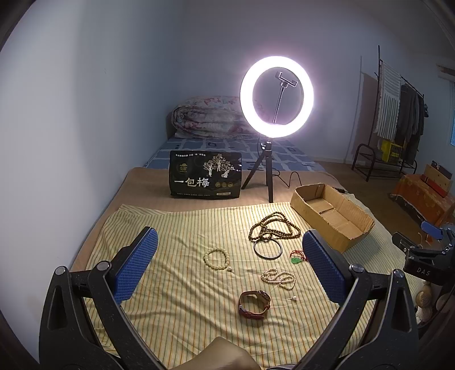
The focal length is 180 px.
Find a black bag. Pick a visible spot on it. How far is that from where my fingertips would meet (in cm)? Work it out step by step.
Where the fingertips would meet: pixel (227, 225), depth ≈ 13.1 cm
Black bag: pixel (198, 174), depth ≈ 55.1 cm
Forward = object depth - fingertip depth = 55.1 - 13.1 = 42.0 cm
Right of the fingertips ≈ -9.4 cm
Down from the fingertips ≈ -5.3 cm
Total distance = sqrt(forward^2 + right^2 + down^2) = sqrt(42.0^2 + (-9.4)^2 + (-5.3)^2) = 43.4 cm
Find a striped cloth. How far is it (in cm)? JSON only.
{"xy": [182, 303], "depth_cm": 25.4}
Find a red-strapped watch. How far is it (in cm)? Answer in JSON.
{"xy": [261, 294], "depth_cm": 26.8}
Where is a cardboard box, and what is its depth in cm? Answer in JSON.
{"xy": [341, 222], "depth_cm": 46.8}
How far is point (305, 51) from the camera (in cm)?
137.5
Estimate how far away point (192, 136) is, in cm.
127.7
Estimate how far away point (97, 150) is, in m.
0.42
